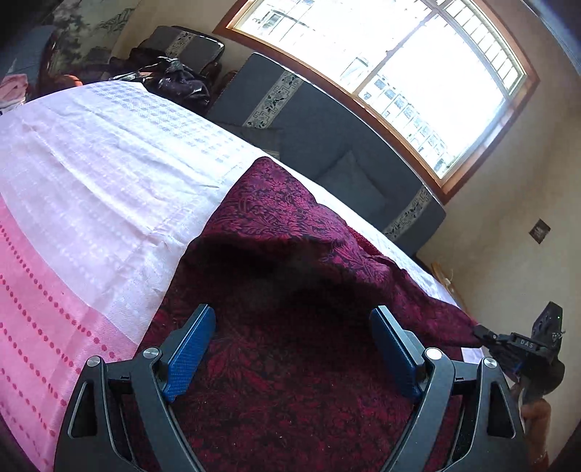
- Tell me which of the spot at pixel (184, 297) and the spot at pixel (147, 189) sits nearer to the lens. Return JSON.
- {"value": "spot at pixel (184, 297)"}
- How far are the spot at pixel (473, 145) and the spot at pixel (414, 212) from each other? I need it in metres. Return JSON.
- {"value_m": 0.802}
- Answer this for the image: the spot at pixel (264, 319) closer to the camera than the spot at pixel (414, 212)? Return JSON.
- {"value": true}
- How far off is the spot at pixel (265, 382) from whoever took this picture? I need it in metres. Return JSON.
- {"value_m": 0.114}
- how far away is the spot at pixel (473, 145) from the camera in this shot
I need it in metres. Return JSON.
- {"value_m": 1.099}
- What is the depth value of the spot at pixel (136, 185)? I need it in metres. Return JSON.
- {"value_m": 0.153}
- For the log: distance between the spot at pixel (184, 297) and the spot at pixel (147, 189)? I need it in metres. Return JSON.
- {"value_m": 0.105}
